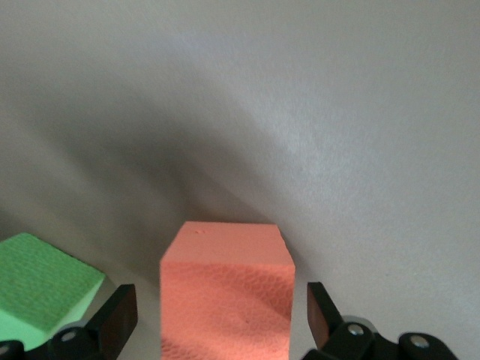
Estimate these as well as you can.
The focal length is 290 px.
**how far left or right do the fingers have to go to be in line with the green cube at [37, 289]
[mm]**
96 mm left

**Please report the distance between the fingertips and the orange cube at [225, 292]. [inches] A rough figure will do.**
2 in

